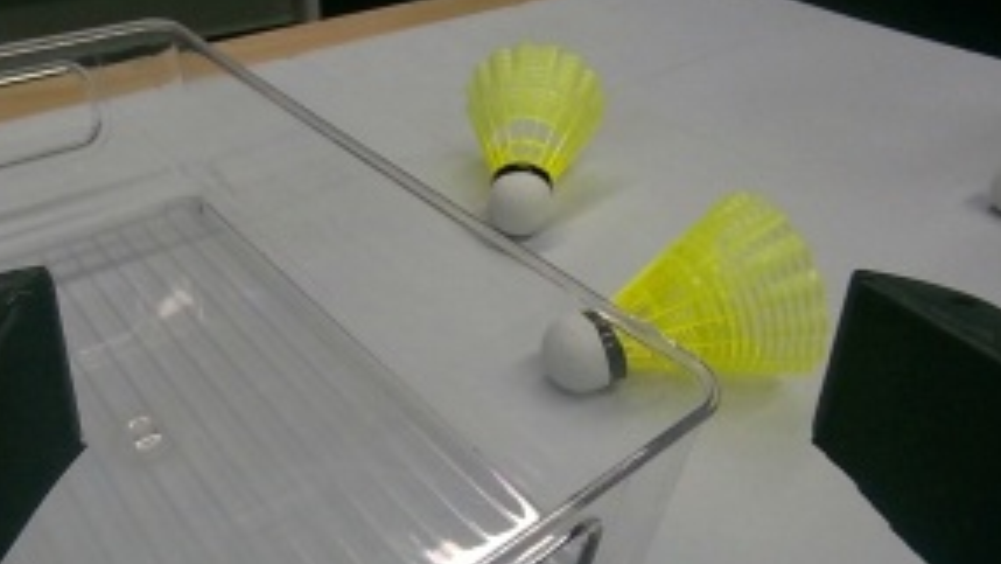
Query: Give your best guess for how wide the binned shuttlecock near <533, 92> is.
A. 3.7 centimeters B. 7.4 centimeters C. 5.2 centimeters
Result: C
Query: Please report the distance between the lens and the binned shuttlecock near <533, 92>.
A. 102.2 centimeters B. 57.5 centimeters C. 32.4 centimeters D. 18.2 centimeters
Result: C
